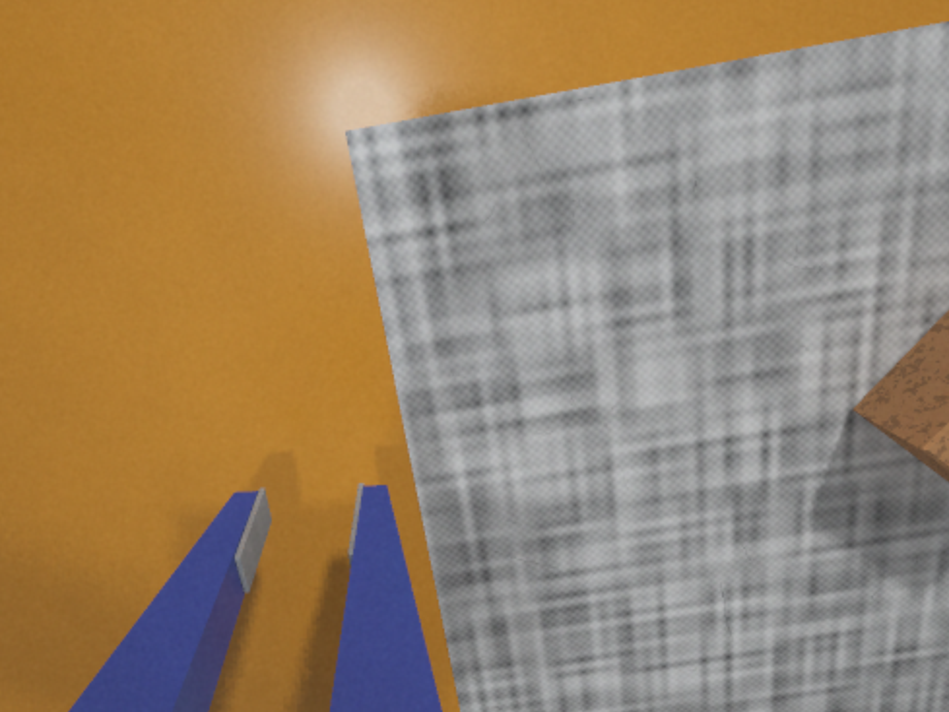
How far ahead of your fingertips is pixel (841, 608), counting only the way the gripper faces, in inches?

0.9 inches

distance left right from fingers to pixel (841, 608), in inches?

Right: 6.7 inches

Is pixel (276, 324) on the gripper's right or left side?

Left

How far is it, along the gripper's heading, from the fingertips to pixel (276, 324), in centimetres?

3.5 centimetres

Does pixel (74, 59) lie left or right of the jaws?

Left

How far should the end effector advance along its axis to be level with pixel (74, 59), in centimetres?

4.4 centimetres

